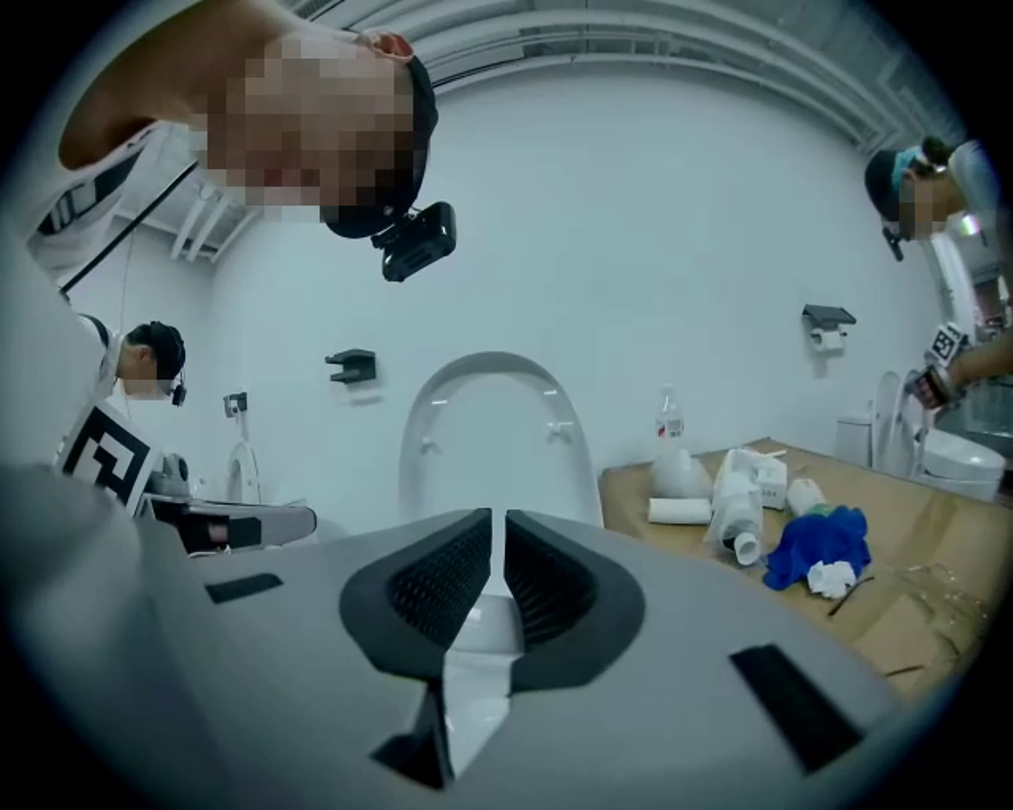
The scene depth at the lid is 45.7 cm.
The real width of the lid is roughly 34.6 cm.
